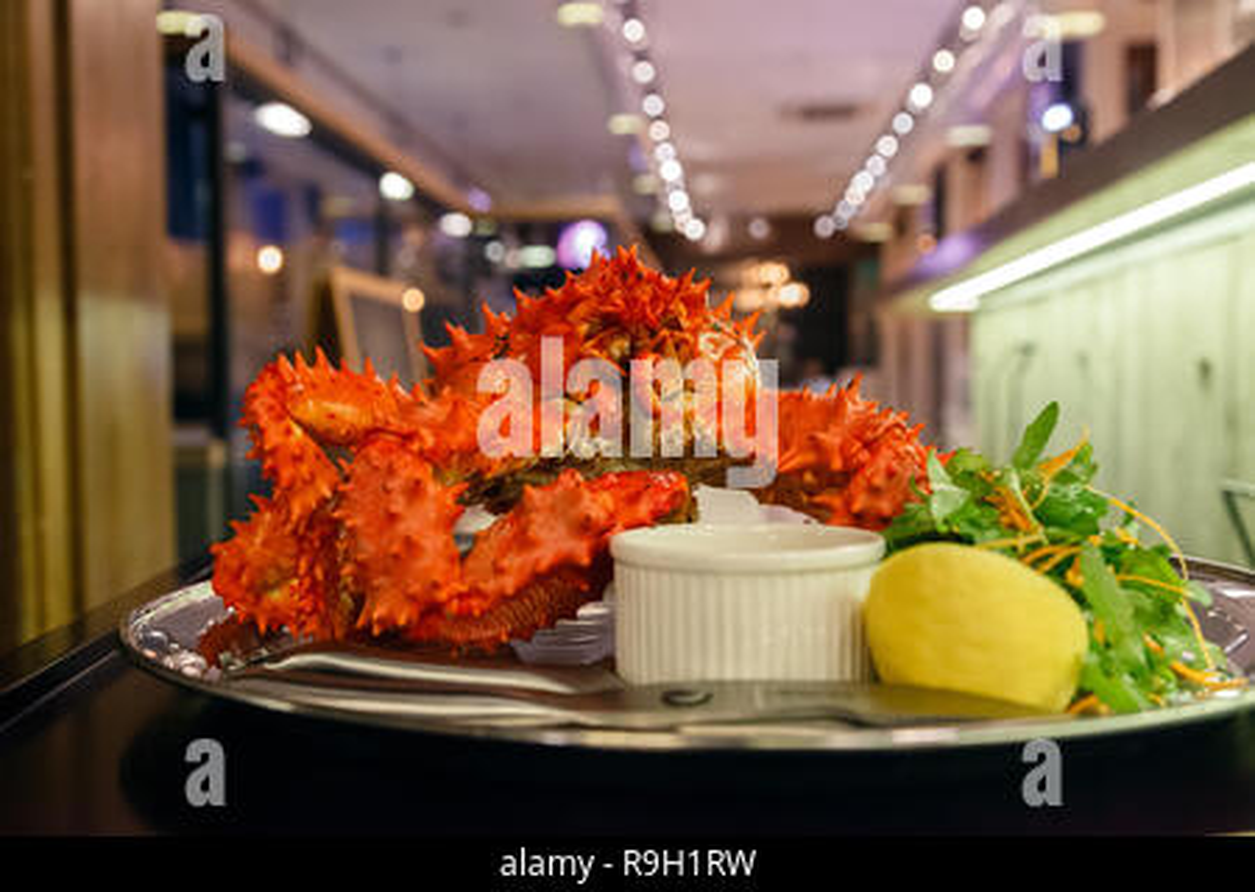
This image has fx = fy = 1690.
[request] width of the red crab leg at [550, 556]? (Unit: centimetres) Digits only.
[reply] 3.4
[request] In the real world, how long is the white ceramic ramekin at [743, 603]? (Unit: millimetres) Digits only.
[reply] 69
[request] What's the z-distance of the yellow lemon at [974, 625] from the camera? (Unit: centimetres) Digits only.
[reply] 43.2
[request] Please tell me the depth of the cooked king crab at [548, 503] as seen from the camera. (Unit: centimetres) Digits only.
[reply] 50.2
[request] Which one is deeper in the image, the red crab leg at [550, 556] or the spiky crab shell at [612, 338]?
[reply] spiky crab shell
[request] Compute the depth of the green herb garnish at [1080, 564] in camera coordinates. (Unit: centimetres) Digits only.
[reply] 45.7
